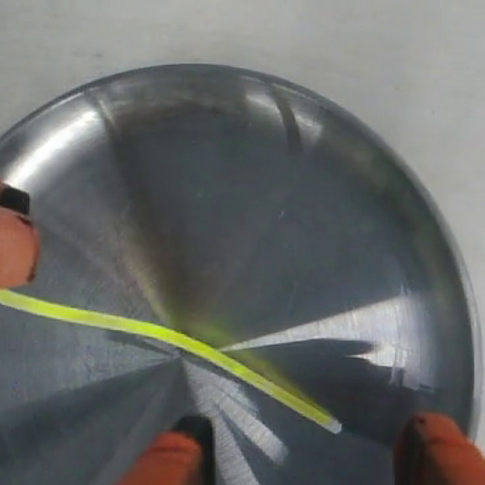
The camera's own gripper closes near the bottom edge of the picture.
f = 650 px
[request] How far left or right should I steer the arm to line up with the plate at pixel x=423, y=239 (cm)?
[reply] Right 4.7 cm.
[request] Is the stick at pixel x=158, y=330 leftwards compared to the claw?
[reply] Yes.
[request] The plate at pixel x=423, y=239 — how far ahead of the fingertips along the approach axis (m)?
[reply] 0.155 m.
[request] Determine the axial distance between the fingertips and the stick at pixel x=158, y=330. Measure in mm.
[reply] 165 mm.
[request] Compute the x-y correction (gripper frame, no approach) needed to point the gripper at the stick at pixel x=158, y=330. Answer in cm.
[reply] Left 6.7 cm, down 4.6 cm.
